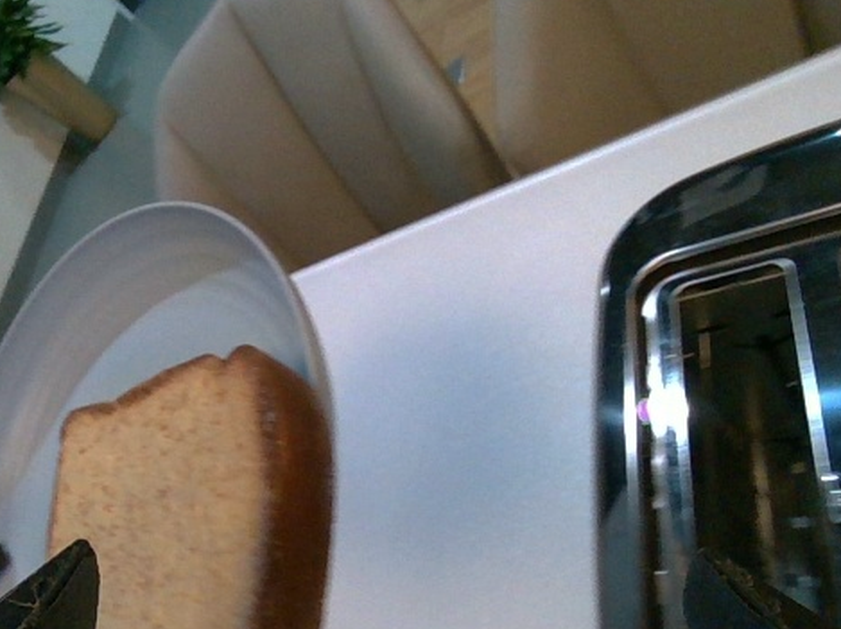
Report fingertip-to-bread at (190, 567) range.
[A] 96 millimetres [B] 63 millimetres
[A]
